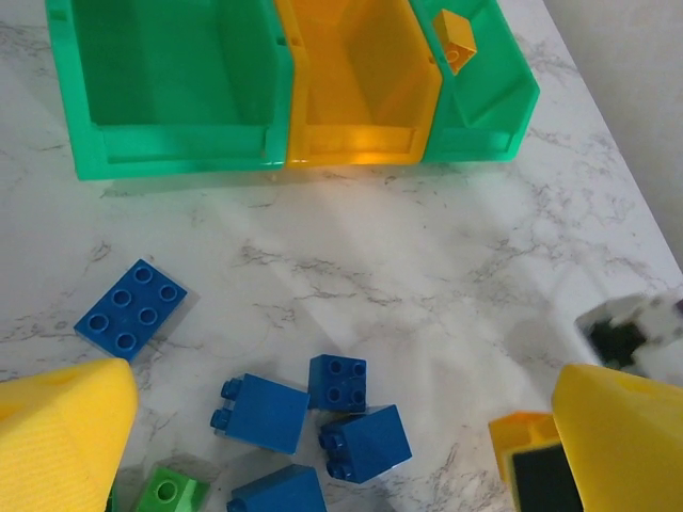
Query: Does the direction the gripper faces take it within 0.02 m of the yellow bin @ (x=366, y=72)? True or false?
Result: false
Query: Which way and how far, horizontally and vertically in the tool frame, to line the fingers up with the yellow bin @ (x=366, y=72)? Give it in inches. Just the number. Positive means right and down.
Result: [0.6, -1.2]
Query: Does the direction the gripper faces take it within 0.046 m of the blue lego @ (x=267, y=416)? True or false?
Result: false
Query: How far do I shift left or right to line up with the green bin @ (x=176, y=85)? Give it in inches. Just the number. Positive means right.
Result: -4.8
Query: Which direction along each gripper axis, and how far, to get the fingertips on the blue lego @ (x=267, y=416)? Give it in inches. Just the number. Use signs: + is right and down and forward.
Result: [-1.6, 4.2, 3.0]
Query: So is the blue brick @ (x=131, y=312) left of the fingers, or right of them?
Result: left
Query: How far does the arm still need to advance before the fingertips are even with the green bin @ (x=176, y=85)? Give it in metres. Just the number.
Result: 0.245
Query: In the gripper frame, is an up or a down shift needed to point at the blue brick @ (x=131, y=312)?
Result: down
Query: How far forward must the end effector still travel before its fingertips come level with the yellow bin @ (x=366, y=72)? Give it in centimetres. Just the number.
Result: 33.0
